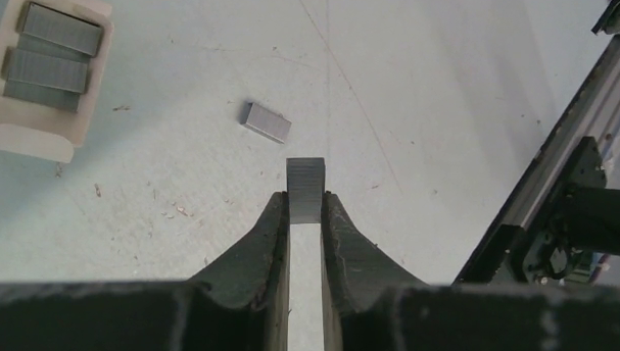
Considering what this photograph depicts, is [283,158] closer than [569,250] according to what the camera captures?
Yes

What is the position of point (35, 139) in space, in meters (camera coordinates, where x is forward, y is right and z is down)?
(0.159, -0.100, -0.013)

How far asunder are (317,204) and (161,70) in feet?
0.364

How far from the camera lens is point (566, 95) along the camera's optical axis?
0.459 meters

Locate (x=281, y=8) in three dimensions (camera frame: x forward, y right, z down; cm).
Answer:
(24.2, -1.6, -9.4)

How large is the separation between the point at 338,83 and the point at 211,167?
0.098 meters

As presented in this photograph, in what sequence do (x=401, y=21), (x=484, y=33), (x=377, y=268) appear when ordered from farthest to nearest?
(x=484, y=33), (x=401, y=21), (x=377, y=268)

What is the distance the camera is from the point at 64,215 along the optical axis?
18.2 cm

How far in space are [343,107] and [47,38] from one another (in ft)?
0.532

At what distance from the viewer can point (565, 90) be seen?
457 millimetres

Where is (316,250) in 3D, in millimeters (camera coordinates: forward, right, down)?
(264, 4, 44)

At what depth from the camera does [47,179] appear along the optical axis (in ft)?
0.583

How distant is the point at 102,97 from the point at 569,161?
0.451m

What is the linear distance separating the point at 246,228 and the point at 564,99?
15.41 inches

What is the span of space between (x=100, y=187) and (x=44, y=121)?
0.116ft

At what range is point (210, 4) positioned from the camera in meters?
0.216

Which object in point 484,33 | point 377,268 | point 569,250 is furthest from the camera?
point 569,250

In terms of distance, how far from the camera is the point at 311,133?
0.258 meters

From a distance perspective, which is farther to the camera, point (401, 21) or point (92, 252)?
point (401, 21)

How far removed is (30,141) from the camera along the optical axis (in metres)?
0.158

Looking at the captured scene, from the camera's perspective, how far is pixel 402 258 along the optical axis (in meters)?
0.311

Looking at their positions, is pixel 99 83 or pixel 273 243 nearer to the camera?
pixel 273 243

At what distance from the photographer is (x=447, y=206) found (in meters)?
0.340
